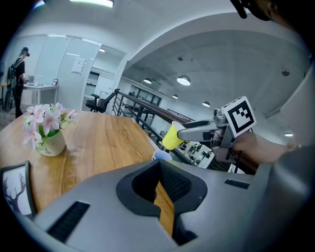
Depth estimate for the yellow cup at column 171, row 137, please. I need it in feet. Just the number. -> 0.7
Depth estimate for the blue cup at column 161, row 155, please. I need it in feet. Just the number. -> 1.0
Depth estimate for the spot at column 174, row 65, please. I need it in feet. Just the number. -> 10.3
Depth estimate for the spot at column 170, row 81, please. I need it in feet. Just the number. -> 16.7
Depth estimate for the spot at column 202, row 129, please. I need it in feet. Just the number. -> 0.5
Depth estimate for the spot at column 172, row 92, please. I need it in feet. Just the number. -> 19.2
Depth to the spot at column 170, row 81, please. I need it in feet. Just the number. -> 16.7
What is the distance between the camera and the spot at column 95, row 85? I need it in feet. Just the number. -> 11.2
